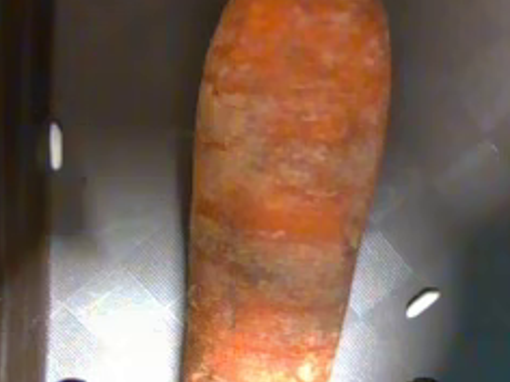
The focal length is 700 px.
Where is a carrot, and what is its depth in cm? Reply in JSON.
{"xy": [294, 74], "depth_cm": 9.0}
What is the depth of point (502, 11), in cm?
11.8
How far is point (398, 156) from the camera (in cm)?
12.2
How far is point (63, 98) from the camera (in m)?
0.114
